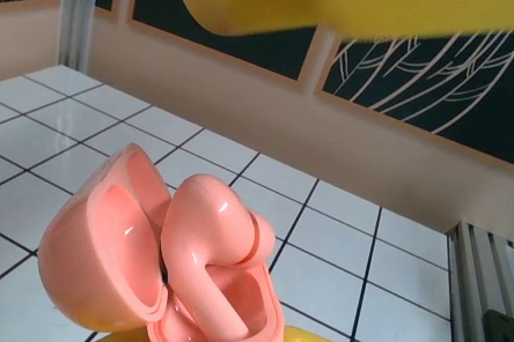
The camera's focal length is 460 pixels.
Query: Report the point-to-point distance between the salmon-pink earbud at (x=210, y=229) and the lid at (x=98, y=251). Answer in mm. Leave out the unit.
Result: 20
Query: what length is the lid
Answer in mm. Leave out the unit.
Result: 30
Query: Does the lid have a width larger than 30 mm? Write 1 for yes and 0 for no.
Result: 0
Query: How far does the lid lie from the point of view of this shot in mm? Leave out the unit.
Result: 68
